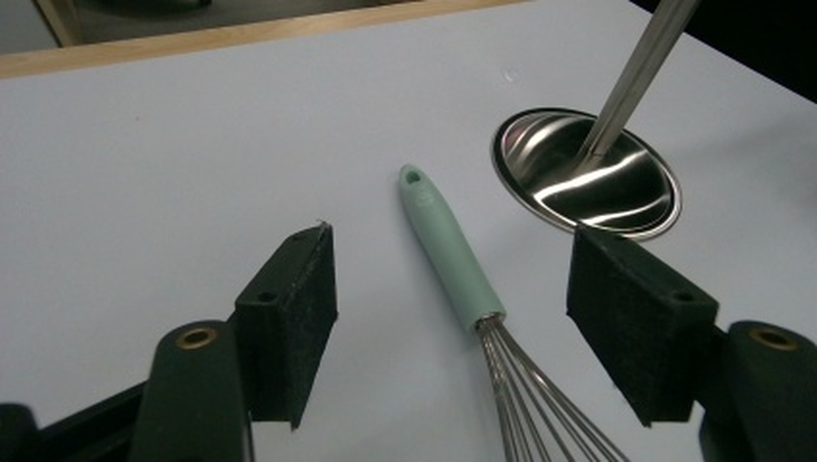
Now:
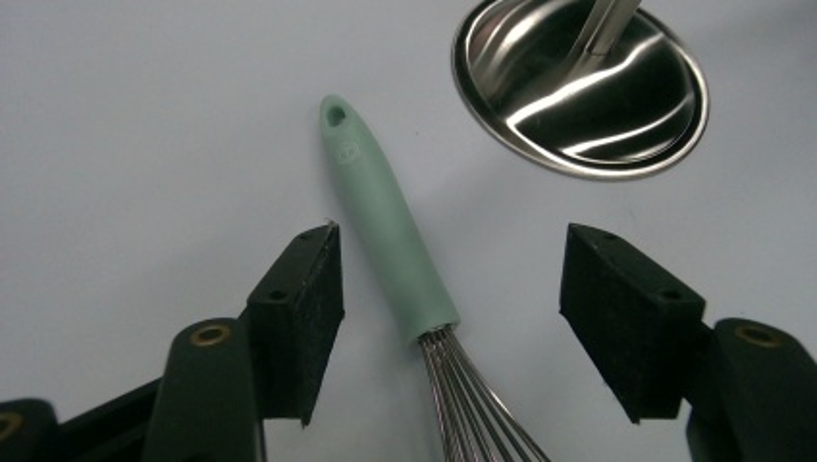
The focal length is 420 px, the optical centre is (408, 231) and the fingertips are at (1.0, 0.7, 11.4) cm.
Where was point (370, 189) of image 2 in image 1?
[440, 224]
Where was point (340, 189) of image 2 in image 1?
[414, 225]
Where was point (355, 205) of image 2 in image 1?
[428, 234]
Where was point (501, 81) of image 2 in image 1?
[528, 169]
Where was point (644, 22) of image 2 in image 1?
[632, 140]
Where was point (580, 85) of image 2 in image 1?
[588, 176]
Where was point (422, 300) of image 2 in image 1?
[476, 296]
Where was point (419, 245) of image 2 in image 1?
[475, 263]
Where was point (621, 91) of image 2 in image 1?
[617, 182]
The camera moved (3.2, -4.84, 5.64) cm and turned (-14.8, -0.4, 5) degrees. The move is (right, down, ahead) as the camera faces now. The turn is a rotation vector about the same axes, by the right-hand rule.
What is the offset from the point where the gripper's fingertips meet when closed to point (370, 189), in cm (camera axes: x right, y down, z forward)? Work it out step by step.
Match in image 1: (440, 224)
Lens distortion: small
Without the rotation = (440, 224) rotated by (14.8, 0.4, -5) degrees = (439, 110)
Disparity in y = 110 - 189 = -79 px
Pixels from centre = 110 - 231 = -121 px
Depth = (focal length × move down - pixels from centre × move ahead) / disparity = (420 × (-4.84) - (-121) × 5.64) / (-79) = (-2032.8 - (-682.44)) / (-79) = -1350.36 / (-79) = 17.1 cm
Right of the camera = (x - centre x) × depth / focal length = (370 - 408) × 17.1 / 420 = -1.5 cm
Down from the camera = (y - centre y) × depth / focal length = (189 - 231) × 17.1 / 420 = -1.7 cm
Offset = (right, down, depth) - fingertips = (-1.5, -1.7, 17.1) - (1.0, 0.7, 11.4) = (-2.5, -2.4, 5.7) cm
Between the fingers? no
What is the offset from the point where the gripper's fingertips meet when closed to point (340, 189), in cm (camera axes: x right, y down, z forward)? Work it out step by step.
Match in image 1: (414, 225)
Lens distortion: small
Without the rotation = (414, 225) rotated by (14.8, 0.4, -5) degrees = (412, 113)
Disparity in y = 113 - 189 = -76 px
Pixels from centre = 113 - 231 = -118 px
Depth = (focal length × move down - pixels from centre × move ahead) / disparity = (420 × (-4.84) - (-118) × 5.64) / (-76) = (-2032.8 - (-665.52)) / (-76) = -1367.28 / (-76) = 18.0 cm
Right of the camera = (x - centre x) × depth / focal length = (340 - 408) × 18.0 / 420 = -2.9 cm
Down from the camera = (y - centre y) × depth / focal length = (189 - 231) × 18.0 / 420 = -1.8 cm
Offset = (right, down, depth) - fingertips = (-2.9, -1.8, 18.0) - (1.0, 0.7, 11.4) = (-3.9, -2.5, 6.6) cm
Between the fingers? no
